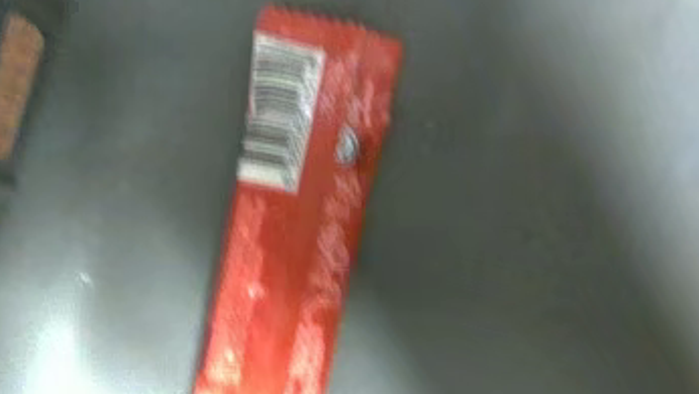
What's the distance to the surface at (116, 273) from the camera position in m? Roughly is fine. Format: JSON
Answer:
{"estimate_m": 0.14}
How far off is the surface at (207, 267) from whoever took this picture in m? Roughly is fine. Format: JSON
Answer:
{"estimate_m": 0.15}
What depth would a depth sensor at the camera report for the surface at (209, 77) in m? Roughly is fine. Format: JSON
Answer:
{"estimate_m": 0.15}
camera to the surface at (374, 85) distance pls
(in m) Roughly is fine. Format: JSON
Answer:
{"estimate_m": 0.15}
